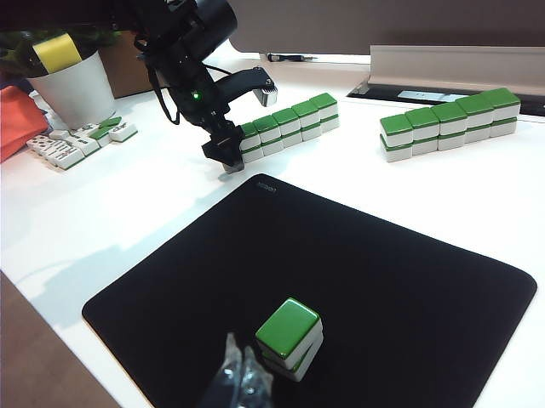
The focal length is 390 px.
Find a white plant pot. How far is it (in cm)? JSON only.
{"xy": [77, 91], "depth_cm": 81.5}
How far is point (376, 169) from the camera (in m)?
0.512
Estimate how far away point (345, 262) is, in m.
0.397
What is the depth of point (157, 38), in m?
0.437
